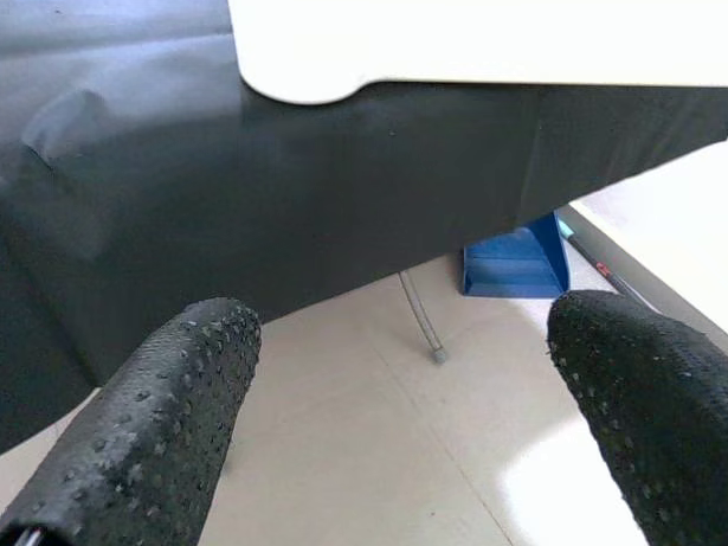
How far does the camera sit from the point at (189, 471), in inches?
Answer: Roughly 2.7 in.
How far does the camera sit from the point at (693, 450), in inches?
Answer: Roughly 2.4 in.
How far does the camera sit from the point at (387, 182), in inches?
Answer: Roughly 10.5 in.
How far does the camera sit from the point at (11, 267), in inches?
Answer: Roughly 7.9 in.
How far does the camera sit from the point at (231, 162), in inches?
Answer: Roughly 8.7 in.
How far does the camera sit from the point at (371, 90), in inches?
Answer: Roughly 9.4 in.
